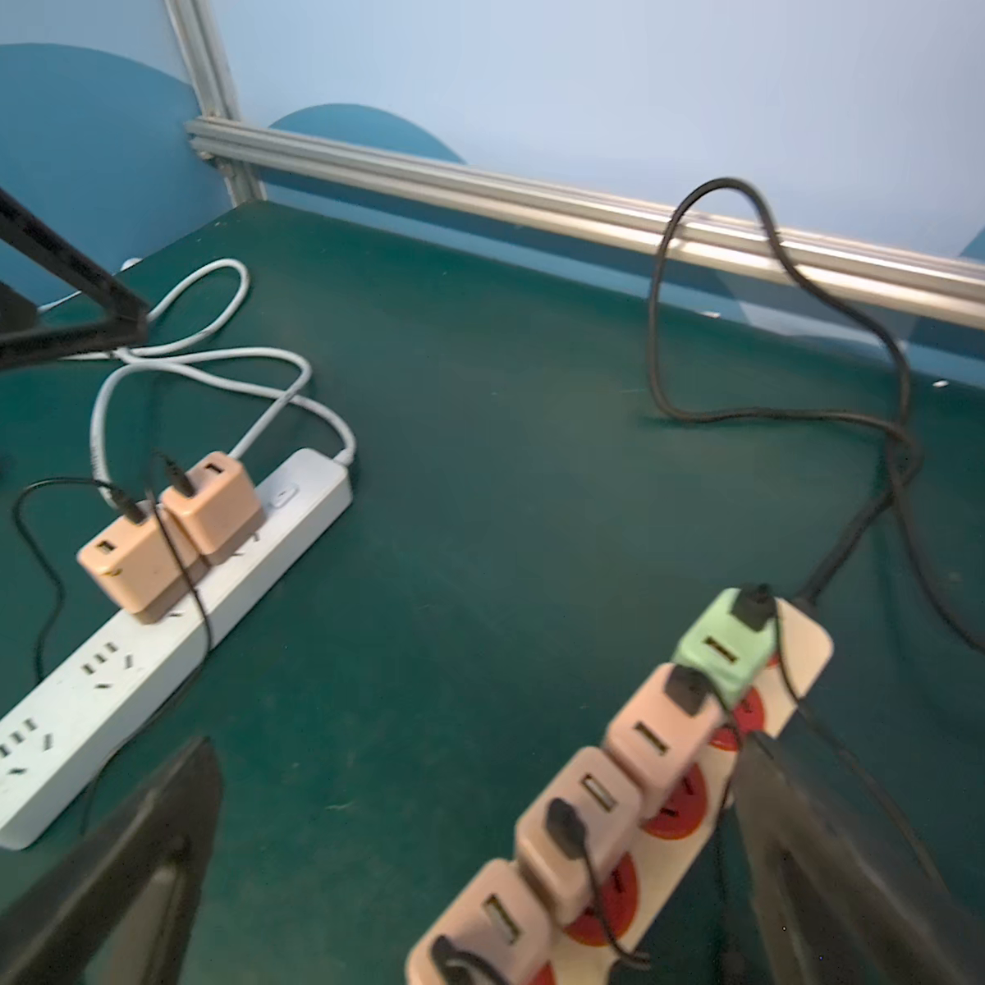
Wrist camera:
Input: Compute the lateral displacement of the white strip at (76, 707) from the center of the fingertips.
Output: Left 7.7 inches.
Input: how much left or right till im lined up with the beige strip at (807, 650)
Output: Right 6.4 inches.
Input: What's the remaining forward stroke to the white strip at (76, 707)?
Output: 5.1 inches.
